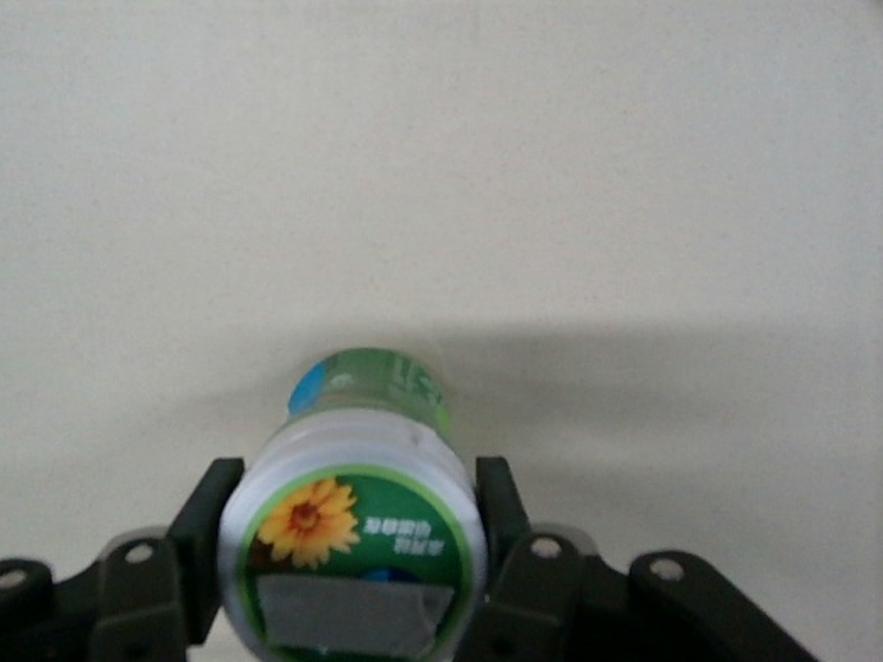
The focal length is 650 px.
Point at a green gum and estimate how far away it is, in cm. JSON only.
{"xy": [358, 502], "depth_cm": 12.4}
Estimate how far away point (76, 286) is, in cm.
20.8
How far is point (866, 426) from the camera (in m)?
0.21
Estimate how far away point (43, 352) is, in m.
0.21
